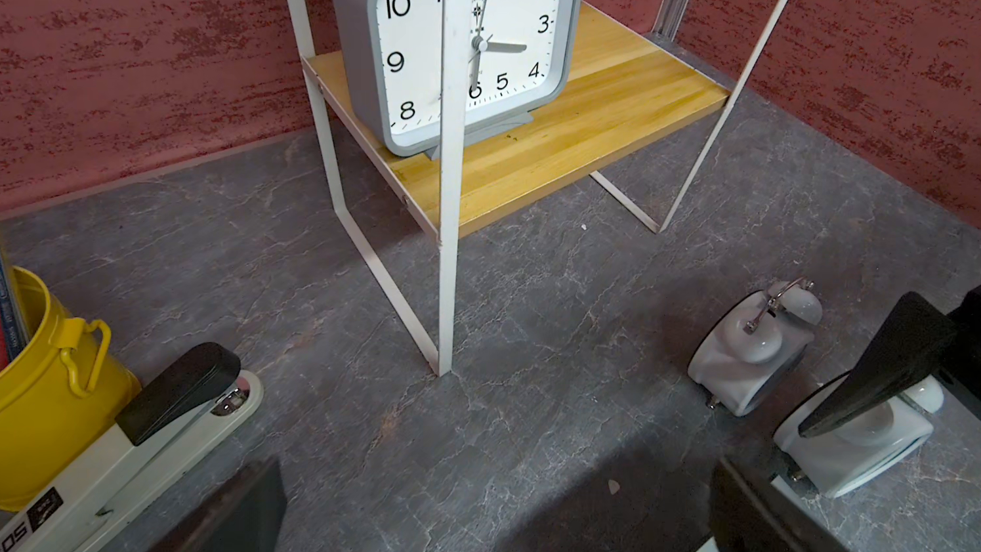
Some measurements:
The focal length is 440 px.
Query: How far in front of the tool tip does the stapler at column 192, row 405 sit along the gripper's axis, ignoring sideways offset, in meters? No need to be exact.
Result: 0.14 m
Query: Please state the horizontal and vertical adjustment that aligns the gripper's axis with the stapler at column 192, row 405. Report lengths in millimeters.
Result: left 189 mm and down 130 mm
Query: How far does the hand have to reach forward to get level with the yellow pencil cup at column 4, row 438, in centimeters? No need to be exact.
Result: 10 cm
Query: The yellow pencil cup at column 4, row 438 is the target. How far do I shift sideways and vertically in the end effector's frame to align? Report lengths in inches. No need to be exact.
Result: left 10 in and down 4 in
